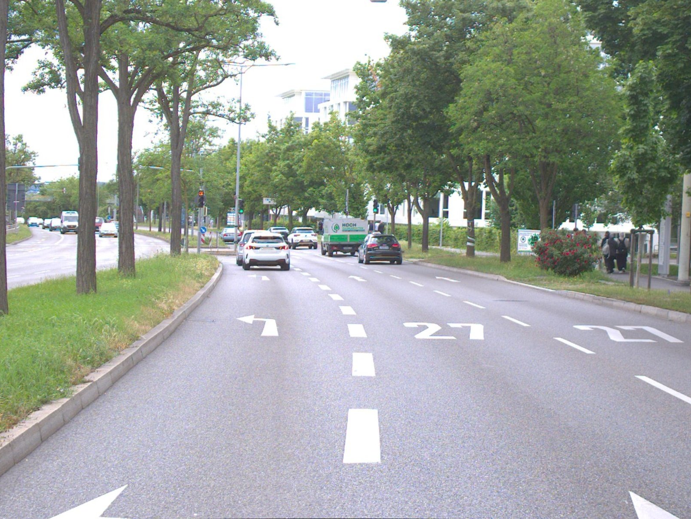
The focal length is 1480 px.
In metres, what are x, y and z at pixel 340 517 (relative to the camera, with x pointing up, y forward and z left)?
(-1.35, 7.80, 0.03)

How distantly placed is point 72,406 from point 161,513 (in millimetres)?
3711

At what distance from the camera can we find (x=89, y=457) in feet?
31.3

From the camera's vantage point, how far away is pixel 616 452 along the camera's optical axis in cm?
1034

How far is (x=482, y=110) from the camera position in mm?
50365

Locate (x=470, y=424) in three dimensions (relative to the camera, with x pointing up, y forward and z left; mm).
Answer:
(-1303, 11811, -995)

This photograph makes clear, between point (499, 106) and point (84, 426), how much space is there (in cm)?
4571

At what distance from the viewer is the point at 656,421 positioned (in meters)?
12.3

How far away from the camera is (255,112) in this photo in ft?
189

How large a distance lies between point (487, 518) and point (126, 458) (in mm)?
2835

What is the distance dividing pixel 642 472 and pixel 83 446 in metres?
3.74

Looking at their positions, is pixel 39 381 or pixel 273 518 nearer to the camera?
pixel 273 518

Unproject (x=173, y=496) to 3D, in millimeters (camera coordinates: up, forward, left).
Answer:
(-1345, 8458, 985)

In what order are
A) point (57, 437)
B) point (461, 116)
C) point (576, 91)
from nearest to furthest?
point (57, 437) < point (576, 91) < point (461, 116)

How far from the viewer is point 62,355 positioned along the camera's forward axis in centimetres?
1335

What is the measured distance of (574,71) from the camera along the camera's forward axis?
168 ft

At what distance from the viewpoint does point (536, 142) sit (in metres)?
49.8

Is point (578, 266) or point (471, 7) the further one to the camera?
point (471, 7)

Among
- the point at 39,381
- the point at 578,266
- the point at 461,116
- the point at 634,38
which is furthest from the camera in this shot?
the point at 461,116

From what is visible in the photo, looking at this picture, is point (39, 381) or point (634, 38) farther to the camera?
point (634, 38)

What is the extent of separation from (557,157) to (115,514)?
1775 inches

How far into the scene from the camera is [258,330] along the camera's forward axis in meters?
22.8

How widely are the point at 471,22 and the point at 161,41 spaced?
2432cm
